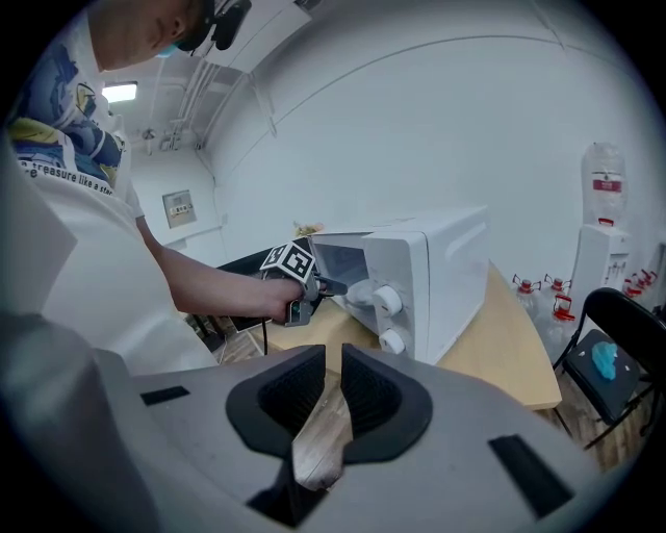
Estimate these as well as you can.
[request] What's the camera depth reading for the surface at column 221, row 216?
A: 231 centimeters B: 398 centimeters
[reply] A
[request] What's the camera depth reading for the surface at column 325, row 338?
A: 38 centimeters B: 73 centimeters C: 264 centimeters D: 139 centimeters
[reply] A
[request] What's the camera depth reading for the surface at column 230, row 245?
A: 351 centimeters B: 511 centimeters C: 242 centimeters D: 743 centimeters
[reply] C
[request] What's the camera depth reading for the surface at column 349, row 149?
A: 69 centimeters B: 97 centimeters
[reply] B
